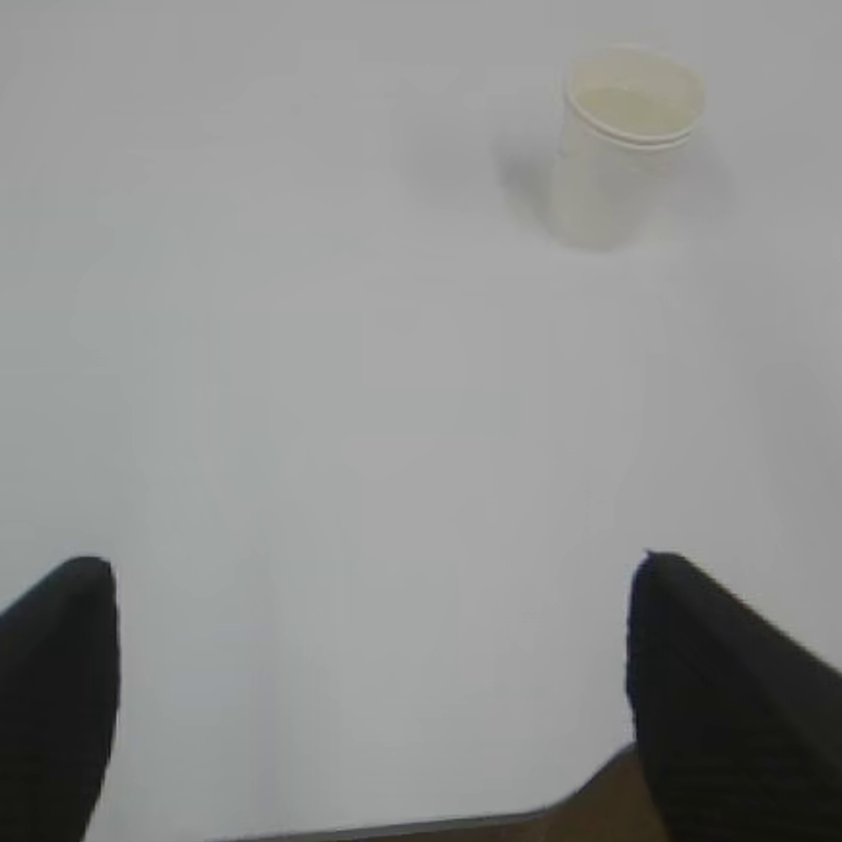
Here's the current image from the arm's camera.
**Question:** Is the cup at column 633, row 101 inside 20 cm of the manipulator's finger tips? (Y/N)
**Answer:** N.

